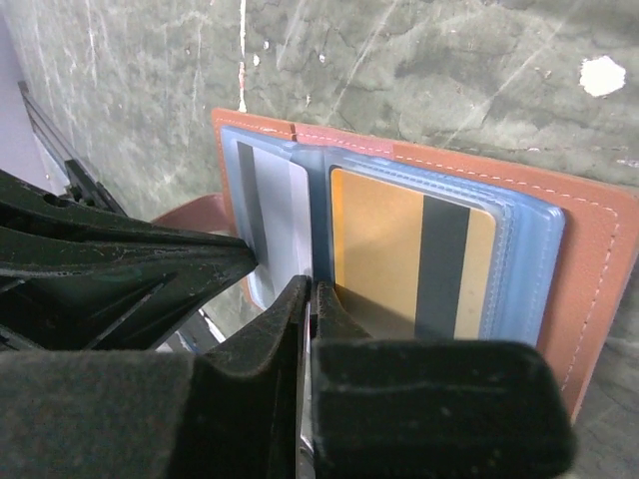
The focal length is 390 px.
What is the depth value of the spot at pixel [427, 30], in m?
0.093 m.
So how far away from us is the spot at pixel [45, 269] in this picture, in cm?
12.7 cm.
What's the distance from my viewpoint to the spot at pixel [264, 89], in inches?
5.8 in.
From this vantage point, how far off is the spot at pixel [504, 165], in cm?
8.6 cm.
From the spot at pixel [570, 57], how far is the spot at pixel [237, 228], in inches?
5.8 in.
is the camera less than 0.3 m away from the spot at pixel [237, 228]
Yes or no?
Yes.
